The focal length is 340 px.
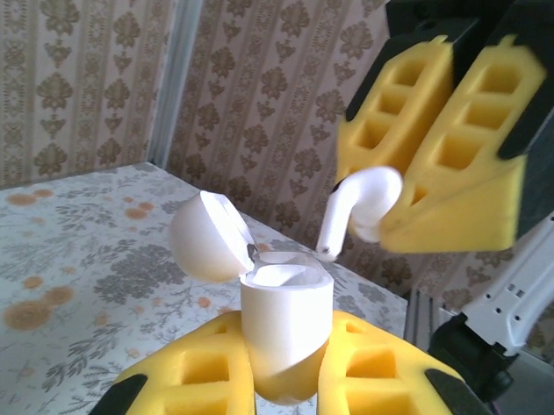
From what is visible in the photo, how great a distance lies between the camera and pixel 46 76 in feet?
1.97

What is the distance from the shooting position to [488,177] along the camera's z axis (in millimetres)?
82

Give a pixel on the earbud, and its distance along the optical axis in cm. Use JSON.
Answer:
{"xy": [359, 208], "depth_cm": 9.6}

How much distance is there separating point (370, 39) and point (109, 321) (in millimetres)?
662

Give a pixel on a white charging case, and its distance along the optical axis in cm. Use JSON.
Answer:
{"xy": [284, 322], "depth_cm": 6.8}

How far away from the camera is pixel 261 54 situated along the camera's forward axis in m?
0.76

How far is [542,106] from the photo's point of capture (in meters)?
0.08

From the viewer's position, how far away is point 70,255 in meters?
0.50

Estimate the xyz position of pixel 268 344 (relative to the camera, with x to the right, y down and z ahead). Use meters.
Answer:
(-0.002, 0.028, 0.070)

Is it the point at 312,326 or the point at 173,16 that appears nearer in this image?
the point at 312,326

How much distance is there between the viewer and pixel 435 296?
0.74 meters

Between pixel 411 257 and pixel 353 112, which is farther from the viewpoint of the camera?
pixel 411 257

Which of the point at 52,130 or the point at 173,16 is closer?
the point at 52,130

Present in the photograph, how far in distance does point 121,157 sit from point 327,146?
1.658ft

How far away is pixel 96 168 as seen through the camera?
794mm

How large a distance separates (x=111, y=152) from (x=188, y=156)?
0.19 metres

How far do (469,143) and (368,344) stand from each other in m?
0.06

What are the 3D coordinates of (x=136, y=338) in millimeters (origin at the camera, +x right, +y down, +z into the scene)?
(-171, 159, 415)

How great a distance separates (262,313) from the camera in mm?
70
